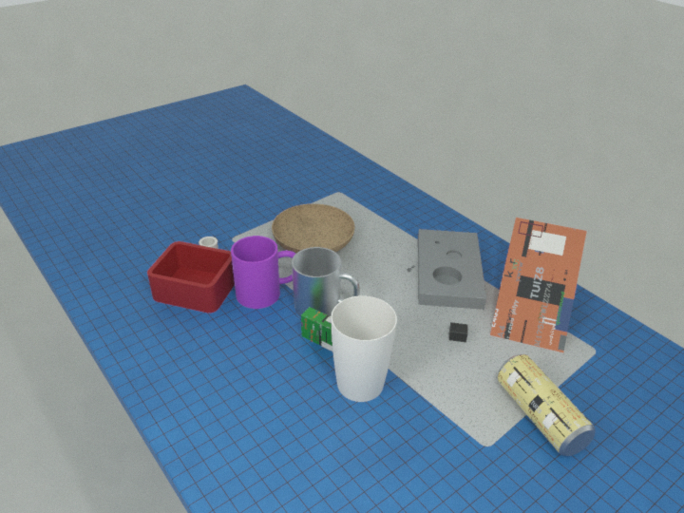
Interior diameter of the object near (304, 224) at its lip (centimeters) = 14.5
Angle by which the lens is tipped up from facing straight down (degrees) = 53
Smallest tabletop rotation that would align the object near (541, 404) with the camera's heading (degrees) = 25
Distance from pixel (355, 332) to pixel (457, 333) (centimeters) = 16.6
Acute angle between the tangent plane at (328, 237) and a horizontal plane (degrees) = 0
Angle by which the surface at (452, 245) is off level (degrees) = 1
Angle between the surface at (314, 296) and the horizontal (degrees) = 89
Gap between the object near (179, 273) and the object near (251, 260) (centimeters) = 1.0
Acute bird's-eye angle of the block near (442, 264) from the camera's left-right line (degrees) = 85
